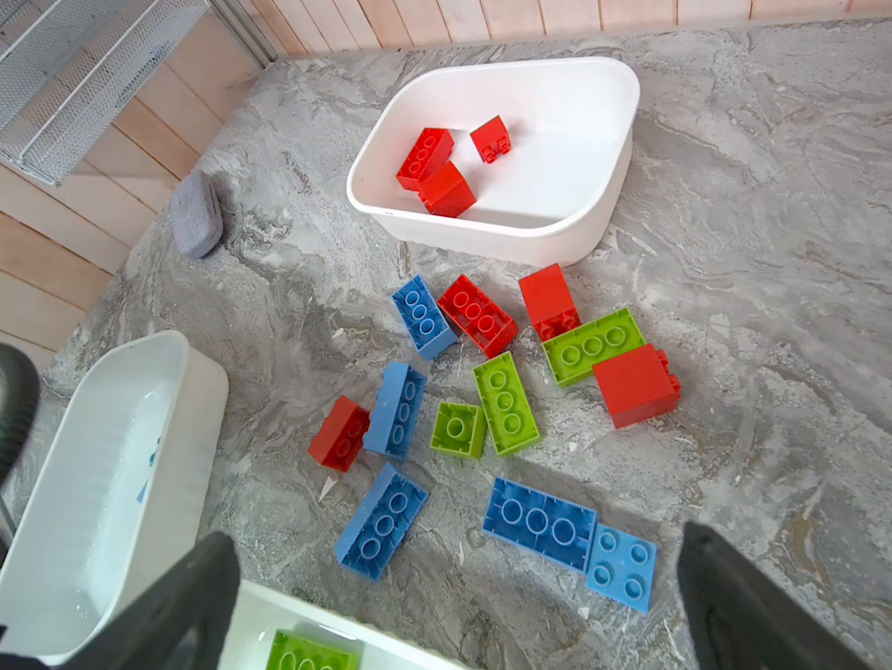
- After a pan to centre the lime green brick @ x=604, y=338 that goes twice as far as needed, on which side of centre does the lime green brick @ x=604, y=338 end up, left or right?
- left
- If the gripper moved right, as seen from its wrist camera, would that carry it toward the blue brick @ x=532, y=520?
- yes
